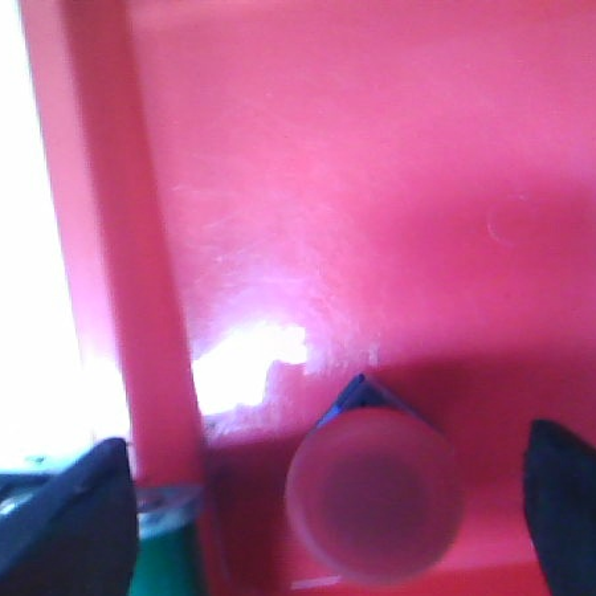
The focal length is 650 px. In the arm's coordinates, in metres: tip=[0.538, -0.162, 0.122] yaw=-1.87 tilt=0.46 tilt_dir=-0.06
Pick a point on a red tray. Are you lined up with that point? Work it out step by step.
Red tray: at (478, 204)
Where the gripper would land: (344, 463)
Offset right in the image ≈ 0.039 m
Offset up in the image ≈ 0.071 m
Image right, in the arm's axes = (cos(yaw), sin(yaw)) = (cos(-1.87), sin(-1.87)) = (-0.295, -0.956)
Image up, in the arm's axes = (-sin(yaw), cos(yaw)) = (0.956, -0.295)
Move = offset right × image right + offset up × image up = 0.039 × (-0.295, -0.956) + 0.071 × (0.956, -0.295) = (0.056, -0.058) m
New position = tip + move = (0.538, -0.162) + (0.056, -0.058) = (0.594, -0.220) m
Length of the move = √(0.056² + (-0.058)²) = 0.081 m
Lined up (within 0.02 m)? 0.081 ≥ 0.02, so no
